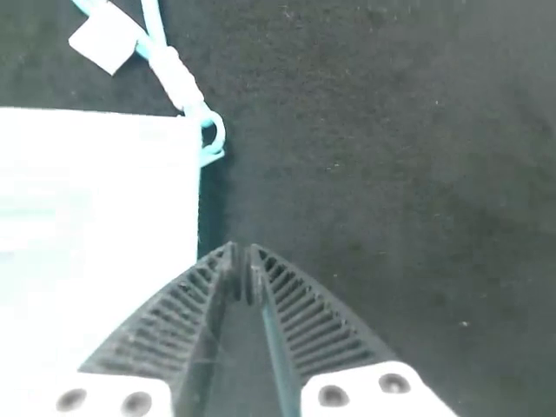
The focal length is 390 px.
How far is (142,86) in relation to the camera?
8.44 inches

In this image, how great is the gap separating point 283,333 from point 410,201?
0.132m

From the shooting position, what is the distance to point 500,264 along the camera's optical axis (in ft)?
0.653

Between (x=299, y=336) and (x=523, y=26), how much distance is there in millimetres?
258

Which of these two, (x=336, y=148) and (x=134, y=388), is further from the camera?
(x=336, y=148)

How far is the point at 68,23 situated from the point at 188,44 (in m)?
0.068

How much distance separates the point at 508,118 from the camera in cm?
22.6

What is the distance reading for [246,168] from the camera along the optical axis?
0.203m

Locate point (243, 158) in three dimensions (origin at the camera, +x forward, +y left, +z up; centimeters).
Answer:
(20.4, 1.6, 2.4)

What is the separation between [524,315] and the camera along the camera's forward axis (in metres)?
0.192

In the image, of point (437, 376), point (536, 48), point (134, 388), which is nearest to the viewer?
point (134, 388)

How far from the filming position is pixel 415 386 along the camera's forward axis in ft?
0.252

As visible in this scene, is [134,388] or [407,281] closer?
[134,388]

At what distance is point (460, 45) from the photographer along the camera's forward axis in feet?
0.782

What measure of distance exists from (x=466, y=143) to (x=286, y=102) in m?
0.102

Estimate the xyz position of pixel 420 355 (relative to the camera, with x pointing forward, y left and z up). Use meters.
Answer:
(0.184, -0.068, -0.070)

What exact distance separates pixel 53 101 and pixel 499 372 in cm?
25.9

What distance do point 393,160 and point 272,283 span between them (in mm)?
124

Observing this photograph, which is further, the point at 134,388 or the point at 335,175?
the point at 335,175

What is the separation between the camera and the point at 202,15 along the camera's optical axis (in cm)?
22.8

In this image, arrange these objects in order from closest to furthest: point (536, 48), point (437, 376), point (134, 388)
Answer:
point (134, 388) → point (437, 376) → point (536, 48)

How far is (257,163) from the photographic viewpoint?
20.4 centimetres

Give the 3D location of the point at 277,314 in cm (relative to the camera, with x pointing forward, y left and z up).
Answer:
(10.3, -0.1, -2.9)
